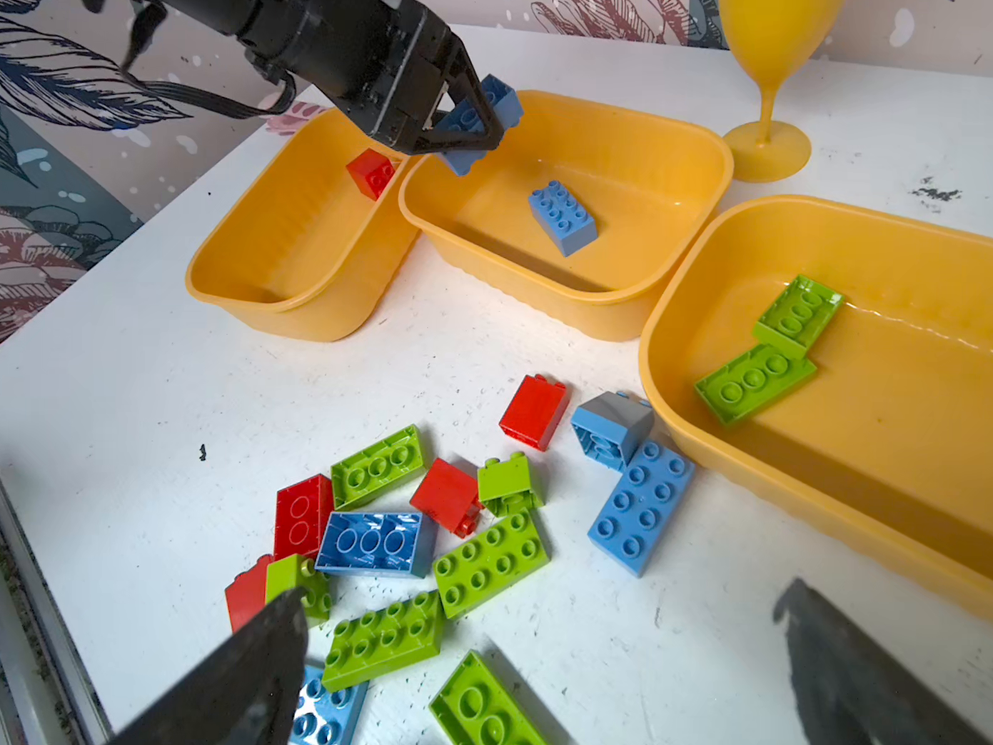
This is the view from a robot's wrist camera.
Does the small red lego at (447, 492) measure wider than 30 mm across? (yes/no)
Yes
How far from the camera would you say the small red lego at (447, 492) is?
300 mm
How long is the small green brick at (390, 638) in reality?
67 mm
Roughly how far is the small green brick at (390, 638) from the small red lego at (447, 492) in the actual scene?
77 mm
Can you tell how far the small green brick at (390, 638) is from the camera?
260 mm
